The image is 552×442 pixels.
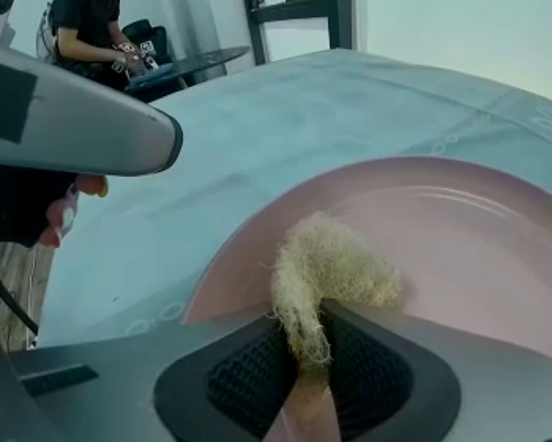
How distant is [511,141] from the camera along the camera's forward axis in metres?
0.192

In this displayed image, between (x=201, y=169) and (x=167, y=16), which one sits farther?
(x=167, y=16)

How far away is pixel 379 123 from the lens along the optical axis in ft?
0.855

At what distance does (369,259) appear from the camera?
12.8 centimetres

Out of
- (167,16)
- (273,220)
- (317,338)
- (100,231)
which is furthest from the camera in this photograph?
(167,16)

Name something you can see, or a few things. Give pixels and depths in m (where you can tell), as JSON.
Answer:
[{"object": "person", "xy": [98, 13]}, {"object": "plate", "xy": [484, 242], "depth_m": 0.128}, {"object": "sponge", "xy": [320, 272]}]

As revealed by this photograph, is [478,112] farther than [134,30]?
No

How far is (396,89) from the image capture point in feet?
1.096

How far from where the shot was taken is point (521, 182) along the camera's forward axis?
118 mm

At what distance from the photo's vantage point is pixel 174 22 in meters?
1.657

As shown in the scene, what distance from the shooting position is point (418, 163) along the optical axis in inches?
6.08

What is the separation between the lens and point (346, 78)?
40.4 centimetres

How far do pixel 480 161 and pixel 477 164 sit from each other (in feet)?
0.240

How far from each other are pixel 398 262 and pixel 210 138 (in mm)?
272

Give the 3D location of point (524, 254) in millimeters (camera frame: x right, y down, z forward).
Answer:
(164, 30, 111)

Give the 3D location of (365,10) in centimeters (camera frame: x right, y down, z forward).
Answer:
(36.9, -92.2, 75.2)

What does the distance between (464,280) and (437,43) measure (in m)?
0.939

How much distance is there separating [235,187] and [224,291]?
12.0 centimetres
